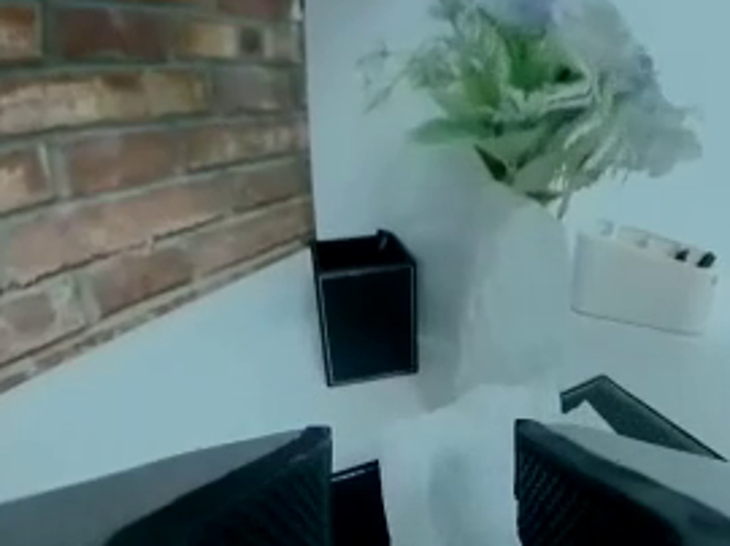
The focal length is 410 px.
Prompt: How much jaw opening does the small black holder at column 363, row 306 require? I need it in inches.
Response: Approximately 3.4 in.

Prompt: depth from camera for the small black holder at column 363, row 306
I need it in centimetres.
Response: Approximately 34.9 cm.

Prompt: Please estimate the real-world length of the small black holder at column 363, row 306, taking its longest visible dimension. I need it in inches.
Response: Approximately 5.6 in.

